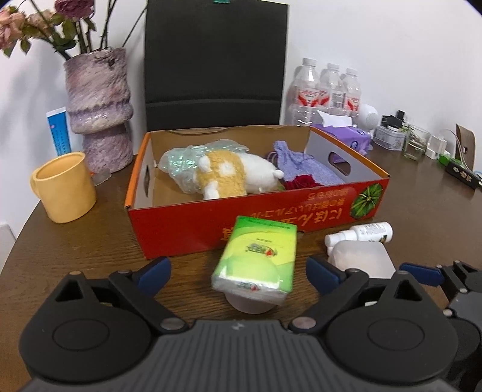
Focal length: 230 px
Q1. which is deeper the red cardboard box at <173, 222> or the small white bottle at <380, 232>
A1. small white bottle

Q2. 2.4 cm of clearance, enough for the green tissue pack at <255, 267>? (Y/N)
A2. N

